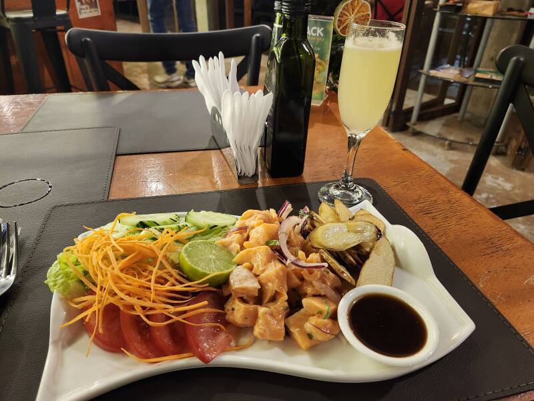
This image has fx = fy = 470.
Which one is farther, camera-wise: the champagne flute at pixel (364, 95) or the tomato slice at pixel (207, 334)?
The champagne flute.
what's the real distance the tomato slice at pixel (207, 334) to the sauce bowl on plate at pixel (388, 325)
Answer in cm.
Around 12.7 centimetres.
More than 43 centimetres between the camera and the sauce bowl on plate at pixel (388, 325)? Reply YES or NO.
NO.
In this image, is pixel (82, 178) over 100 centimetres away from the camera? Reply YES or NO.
NO.
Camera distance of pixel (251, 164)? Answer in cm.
Around 49.3 centimetres.
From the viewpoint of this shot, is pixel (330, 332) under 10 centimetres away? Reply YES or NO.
NO.
